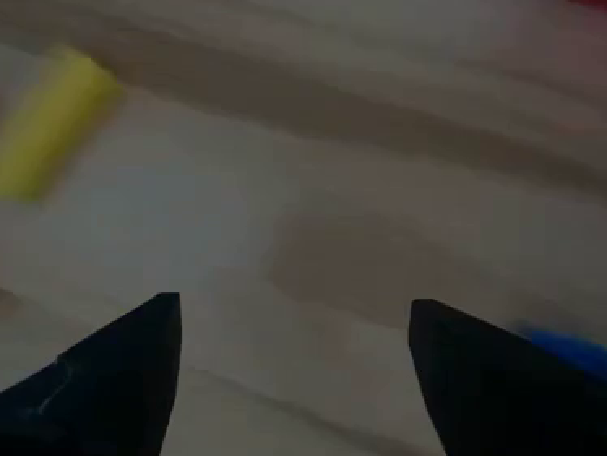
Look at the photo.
Input: Where should a highlight box go to cover the yellow block at (49,124), left or right?
Output: Left
Input: Seen through the front of a slide of this image, which side holds the yellow block at (49,124), right or left?
Output: Left
